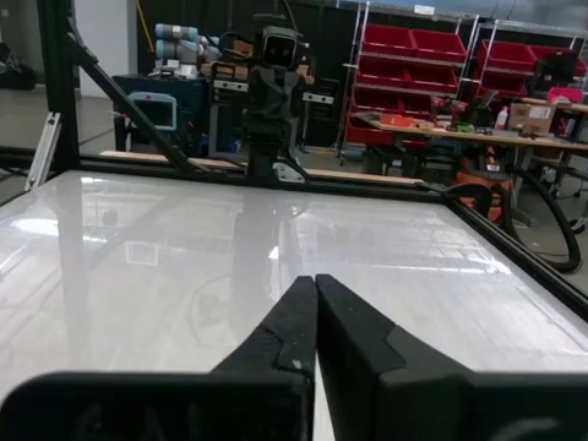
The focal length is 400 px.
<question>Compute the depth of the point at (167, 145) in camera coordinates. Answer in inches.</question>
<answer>I'd estimate 28.3 in.</answer>
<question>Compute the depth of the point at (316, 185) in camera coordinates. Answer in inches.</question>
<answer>I'd estimate 30.2 in.</answer>
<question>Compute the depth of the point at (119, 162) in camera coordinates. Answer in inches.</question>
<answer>I'd estimate 29.9 in.</answer>
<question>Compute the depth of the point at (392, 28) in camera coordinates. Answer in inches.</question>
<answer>I'd estimate 155.8 in.</answer>
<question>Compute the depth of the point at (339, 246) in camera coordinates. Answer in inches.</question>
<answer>I'd estimate 21.9 in.</answer>
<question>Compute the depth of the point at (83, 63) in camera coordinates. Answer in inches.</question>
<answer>I'd estimate 25.7 in.</answer>
